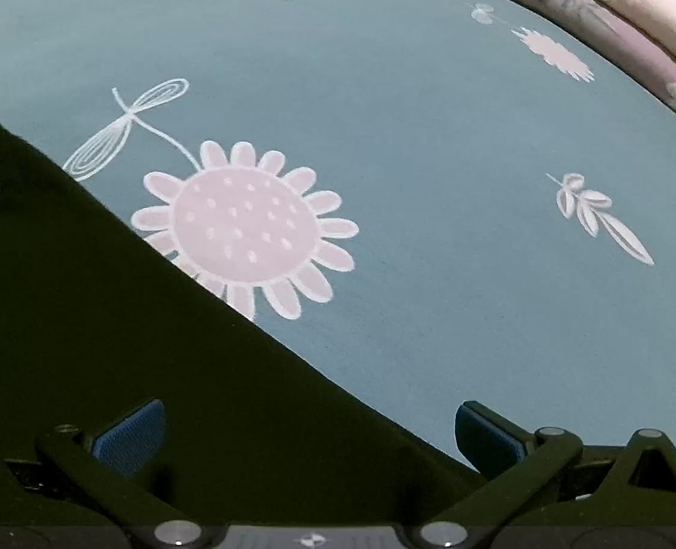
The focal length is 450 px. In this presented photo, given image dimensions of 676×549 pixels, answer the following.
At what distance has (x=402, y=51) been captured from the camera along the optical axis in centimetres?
45.0

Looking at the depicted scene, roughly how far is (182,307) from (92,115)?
20.7 cm

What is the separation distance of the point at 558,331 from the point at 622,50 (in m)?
0.73

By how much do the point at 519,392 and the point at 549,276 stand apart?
9.8 centimetres

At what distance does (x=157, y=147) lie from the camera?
289mm

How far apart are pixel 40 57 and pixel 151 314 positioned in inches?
14.06

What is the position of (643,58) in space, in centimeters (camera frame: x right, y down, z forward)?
(58.3, -41.7, 63.7)

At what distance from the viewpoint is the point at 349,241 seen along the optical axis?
271mm

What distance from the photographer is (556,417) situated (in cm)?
22.6

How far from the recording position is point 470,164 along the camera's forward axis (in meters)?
0.34

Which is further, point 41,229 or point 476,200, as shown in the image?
point 476,200

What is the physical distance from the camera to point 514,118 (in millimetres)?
412

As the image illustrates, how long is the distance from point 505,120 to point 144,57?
35.2 centimetres

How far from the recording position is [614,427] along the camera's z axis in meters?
0.23

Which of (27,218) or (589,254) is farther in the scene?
(589,254)

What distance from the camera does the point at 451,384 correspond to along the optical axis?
0.23m

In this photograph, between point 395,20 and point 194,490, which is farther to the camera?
point 395,20

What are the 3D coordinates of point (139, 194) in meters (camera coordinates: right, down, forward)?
(-0.124, -0.052, 0.262)

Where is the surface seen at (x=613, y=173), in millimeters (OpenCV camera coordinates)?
(290, -109, 402)

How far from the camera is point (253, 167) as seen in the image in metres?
0.29

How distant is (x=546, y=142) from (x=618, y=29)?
54.7cm

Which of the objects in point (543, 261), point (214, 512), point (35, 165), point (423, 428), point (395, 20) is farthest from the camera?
point (395, 20)

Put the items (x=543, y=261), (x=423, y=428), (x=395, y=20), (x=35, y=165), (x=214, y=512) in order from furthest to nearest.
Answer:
(x=395, y=20) > (x=543, y=261) > (x=35, y=165) > (x=423, y=428) > (x=214, y=512)
